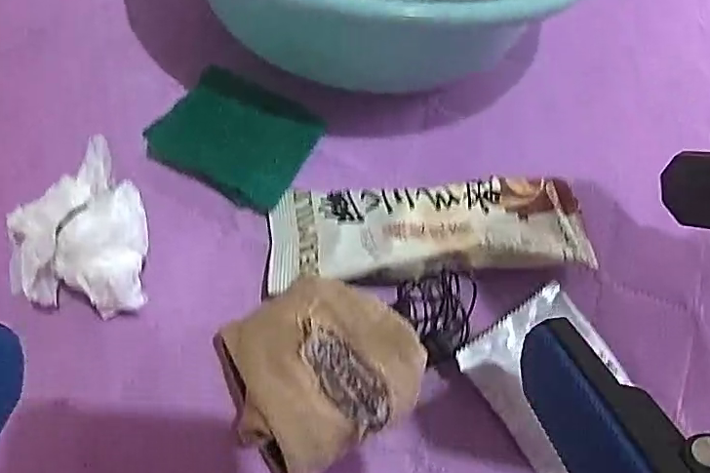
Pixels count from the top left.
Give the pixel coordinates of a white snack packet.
(502, 372)
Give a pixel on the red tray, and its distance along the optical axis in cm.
Red tray not found
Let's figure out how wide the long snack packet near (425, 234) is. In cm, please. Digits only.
3.8
